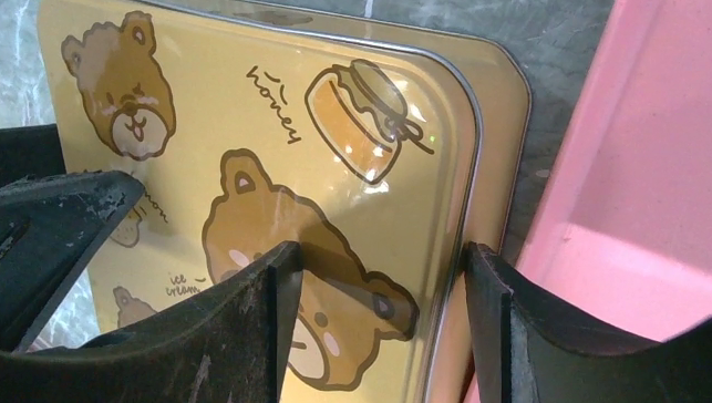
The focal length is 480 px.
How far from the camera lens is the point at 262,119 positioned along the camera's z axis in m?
0.144

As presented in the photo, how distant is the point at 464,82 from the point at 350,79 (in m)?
0.029

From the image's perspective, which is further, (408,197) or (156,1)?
(156,1)

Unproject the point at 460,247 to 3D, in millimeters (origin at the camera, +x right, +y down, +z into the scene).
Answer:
(29, 13, 131)

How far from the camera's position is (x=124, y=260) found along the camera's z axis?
0.728 feet

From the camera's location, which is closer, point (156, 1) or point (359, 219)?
point (359, 219)

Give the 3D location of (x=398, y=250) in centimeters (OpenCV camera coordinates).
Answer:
(1.2, 1.3, 12.9)

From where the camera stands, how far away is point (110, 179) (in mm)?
182

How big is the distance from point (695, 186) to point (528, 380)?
99mm

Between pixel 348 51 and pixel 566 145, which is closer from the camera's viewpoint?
pixel 348 51

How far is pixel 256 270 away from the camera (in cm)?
11.8

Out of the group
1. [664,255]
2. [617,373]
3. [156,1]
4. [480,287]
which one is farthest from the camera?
[156,1]

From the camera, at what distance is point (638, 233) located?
14.4 centimetres

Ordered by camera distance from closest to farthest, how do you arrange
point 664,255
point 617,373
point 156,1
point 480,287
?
point 617,373 < point 480,287 < point 664,255 < point 156,1

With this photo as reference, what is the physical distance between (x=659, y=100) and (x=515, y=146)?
4.3 centimetres

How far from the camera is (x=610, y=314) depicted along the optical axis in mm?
159

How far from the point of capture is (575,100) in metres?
0.144

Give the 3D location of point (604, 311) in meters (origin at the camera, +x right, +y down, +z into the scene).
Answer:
(0.087, 0.039, 0.160)

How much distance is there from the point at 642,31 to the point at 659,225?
0.059 metres

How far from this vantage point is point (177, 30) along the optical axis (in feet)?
0.497

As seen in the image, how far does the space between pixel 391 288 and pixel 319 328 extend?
1.43 inches

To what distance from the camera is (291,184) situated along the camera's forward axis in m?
0.145
